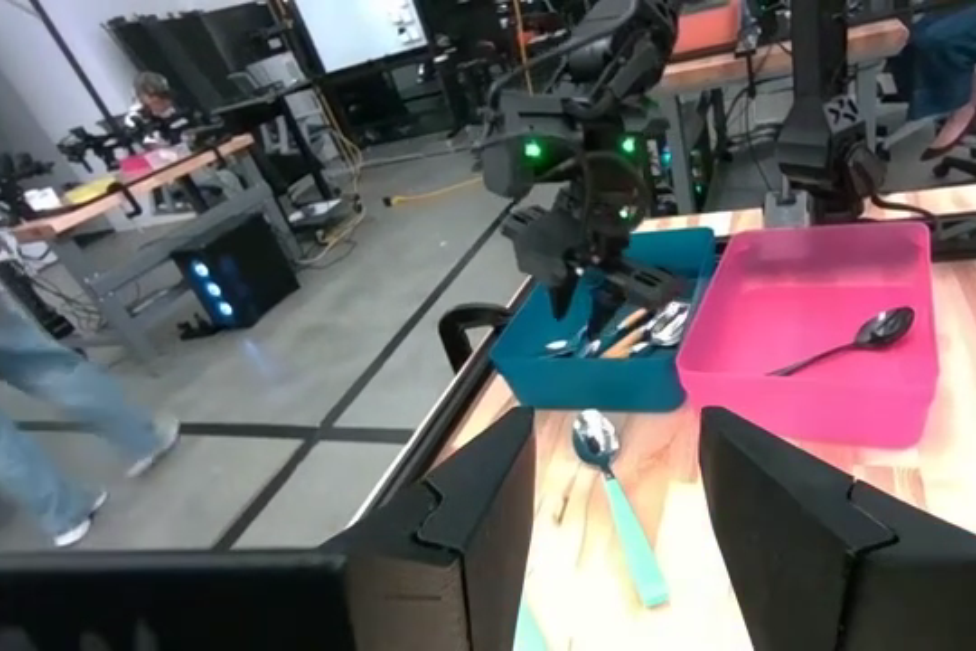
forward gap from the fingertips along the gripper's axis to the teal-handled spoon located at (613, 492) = 288 mm
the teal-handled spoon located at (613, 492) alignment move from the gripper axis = 28 mm right, 218 mm down
